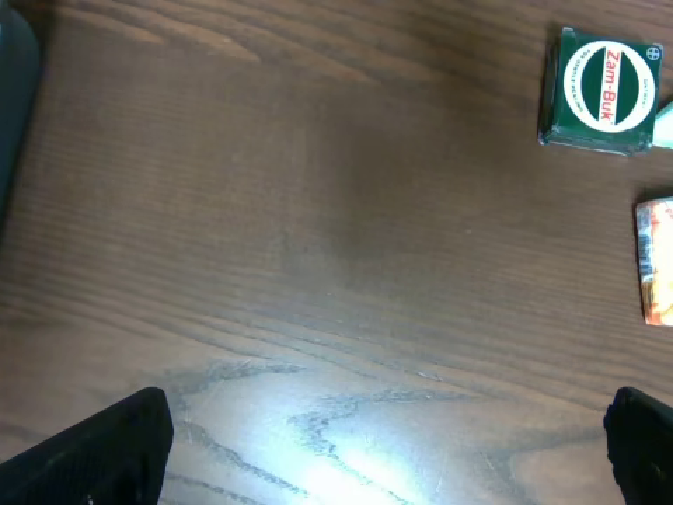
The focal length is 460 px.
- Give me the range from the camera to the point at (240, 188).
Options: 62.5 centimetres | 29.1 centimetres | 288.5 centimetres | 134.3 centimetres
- 29.1 centimetres
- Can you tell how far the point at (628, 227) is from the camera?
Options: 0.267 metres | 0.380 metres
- 0.267 metres
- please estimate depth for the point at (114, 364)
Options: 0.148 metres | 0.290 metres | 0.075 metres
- 0.290 metres
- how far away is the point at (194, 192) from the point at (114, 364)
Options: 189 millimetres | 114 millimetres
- 114 millimetres
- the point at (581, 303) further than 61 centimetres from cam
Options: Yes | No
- No
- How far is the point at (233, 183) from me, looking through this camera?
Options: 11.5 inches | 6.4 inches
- 11.5 inches
